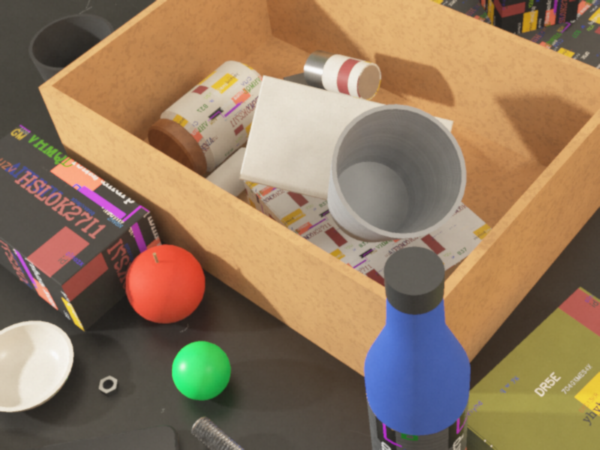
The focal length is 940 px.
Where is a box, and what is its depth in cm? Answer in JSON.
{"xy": [67, 229], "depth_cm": 73.6}
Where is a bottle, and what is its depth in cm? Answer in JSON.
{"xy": [416, 361], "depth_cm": 49.8}
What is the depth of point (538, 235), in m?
0.679
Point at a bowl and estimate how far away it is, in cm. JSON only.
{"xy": [32, 364], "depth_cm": 72.8}
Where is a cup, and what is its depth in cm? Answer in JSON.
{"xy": [394, 175], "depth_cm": 68.3}
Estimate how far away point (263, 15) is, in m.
0.929
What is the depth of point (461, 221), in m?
0.735
